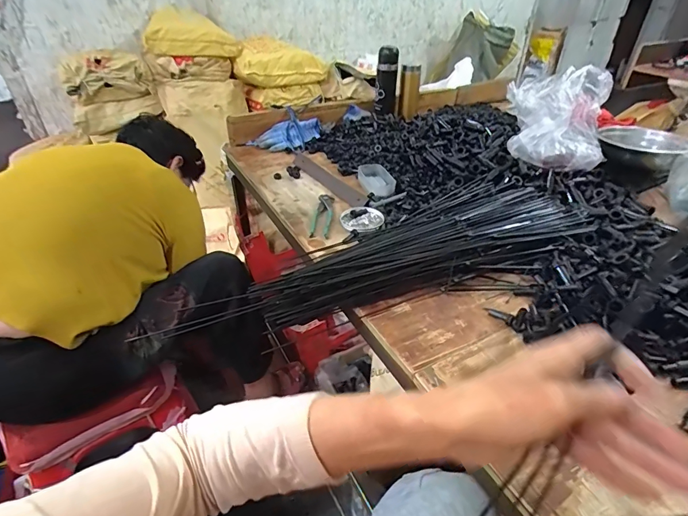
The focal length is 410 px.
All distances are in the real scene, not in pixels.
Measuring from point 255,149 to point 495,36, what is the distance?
1992 millimetres

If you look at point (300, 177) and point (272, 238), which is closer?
point (300, 177)

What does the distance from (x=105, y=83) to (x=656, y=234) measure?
85.33 inches

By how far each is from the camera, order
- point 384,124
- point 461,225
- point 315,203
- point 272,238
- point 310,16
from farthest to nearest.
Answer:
point 310,16 → point 272,238 → point 384,124 → point 315,203 → point 461,225

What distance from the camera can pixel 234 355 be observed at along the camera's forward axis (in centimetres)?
96.4

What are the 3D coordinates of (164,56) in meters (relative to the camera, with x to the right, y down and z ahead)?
(-0.940, -1.059, 2.130)

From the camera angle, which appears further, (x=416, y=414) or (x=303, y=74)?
(x=303, y=74)

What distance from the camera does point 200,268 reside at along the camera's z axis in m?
0.874

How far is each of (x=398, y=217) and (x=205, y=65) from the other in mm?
1738

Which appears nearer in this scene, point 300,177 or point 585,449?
point 585,449

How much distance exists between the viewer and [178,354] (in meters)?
0.908

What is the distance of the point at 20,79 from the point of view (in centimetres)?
200.0

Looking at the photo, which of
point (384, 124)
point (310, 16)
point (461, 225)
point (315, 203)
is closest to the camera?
point (461, 225)

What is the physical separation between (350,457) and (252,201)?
115.2cm

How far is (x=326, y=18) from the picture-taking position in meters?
2.485

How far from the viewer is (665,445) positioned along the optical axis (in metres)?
0.248

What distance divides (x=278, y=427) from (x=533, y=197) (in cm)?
70.4

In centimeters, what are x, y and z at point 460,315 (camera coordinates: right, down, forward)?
(18.3, 9.0, 63.6)

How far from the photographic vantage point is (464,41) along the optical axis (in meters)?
2.497

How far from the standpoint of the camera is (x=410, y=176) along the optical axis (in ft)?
3.192

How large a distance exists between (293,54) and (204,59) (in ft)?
1.564

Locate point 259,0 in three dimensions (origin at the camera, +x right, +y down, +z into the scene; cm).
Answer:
(-50.2, -153.3, 241.7)

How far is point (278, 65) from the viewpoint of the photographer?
6.511ft
